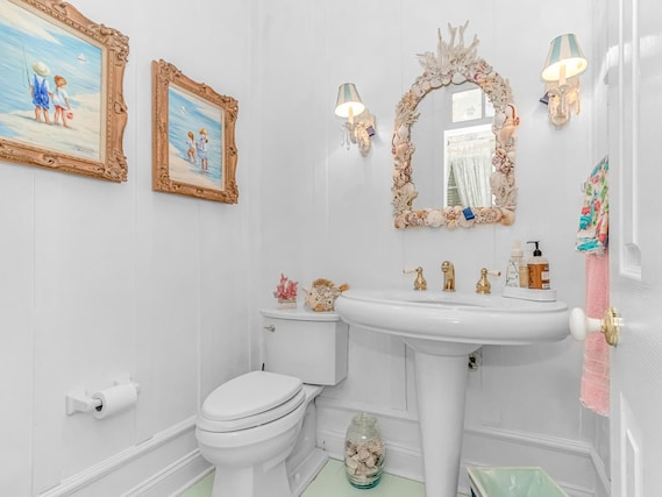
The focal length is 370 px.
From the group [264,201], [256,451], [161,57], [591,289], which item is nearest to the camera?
[591,289]

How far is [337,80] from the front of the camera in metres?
1.95

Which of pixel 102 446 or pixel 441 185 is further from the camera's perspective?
pixel 441 185

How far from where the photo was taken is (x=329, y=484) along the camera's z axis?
5.61 ft

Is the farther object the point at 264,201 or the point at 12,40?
the point at 264,201

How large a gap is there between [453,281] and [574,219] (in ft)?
1.75

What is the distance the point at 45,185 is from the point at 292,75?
4.33ft

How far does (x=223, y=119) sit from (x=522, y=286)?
5.28 feet

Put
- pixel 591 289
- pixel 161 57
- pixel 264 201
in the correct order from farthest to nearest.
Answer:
pixel 264 201 → pixel 161 57 → pixel 591 289

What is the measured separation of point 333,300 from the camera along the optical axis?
1.86 m

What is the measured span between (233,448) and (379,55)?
5.99 ft

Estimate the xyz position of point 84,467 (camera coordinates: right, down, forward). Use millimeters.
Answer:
(-841, 748, 1307)

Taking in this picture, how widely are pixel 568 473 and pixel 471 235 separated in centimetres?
104

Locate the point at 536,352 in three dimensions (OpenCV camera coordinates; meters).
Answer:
(0.86, 0.43, 1.54)

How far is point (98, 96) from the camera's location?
4.47 ft

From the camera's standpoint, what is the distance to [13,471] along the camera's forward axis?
113 cm

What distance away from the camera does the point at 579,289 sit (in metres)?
1.46

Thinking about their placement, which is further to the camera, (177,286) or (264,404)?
(177,286)

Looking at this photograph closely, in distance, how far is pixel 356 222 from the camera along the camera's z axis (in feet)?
6.19

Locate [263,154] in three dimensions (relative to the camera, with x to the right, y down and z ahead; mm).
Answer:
(-381, -536, 2143)

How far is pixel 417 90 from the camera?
174 centimetres

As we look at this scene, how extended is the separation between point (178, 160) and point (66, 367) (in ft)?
2.99

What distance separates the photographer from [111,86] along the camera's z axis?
1394mm
